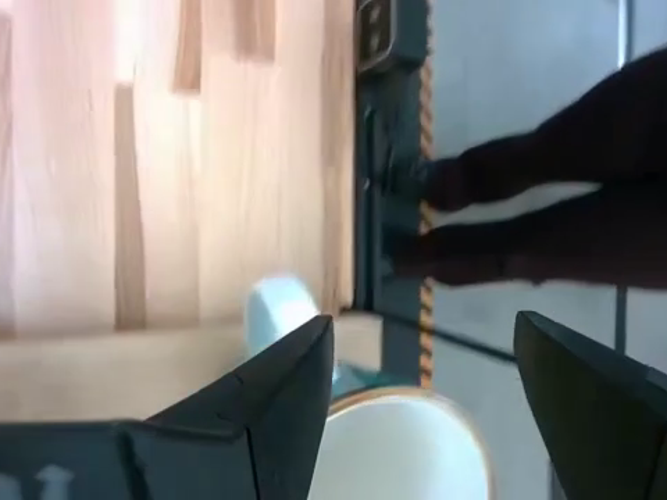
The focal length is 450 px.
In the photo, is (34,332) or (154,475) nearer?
(154,475)

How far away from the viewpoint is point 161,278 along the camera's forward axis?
26.5cm

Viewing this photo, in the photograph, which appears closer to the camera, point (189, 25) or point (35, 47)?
point (35, 47)

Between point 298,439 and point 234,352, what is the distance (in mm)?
164

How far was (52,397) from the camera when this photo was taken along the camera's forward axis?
0.208m

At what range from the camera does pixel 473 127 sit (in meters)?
1.249

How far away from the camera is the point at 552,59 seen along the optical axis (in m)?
1.377

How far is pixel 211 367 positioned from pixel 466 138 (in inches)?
45.54

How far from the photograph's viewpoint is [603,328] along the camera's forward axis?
1.503 m

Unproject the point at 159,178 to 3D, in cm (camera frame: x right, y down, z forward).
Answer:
(-9.7, -4.0, 26.4)

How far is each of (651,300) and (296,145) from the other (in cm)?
182.2

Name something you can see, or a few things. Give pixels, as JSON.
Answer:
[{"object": "white mug", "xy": [410, 438]}]

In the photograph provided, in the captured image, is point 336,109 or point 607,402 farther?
point 336,109

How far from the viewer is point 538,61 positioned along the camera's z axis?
53.23 inches

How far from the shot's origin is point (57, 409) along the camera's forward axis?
0.209 metres

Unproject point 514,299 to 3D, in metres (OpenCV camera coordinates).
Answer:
(0.553, 0.150, 1.320)

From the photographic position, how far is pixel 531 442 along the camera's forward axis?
1.347m

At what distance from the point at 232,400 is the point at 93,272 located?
0.218m
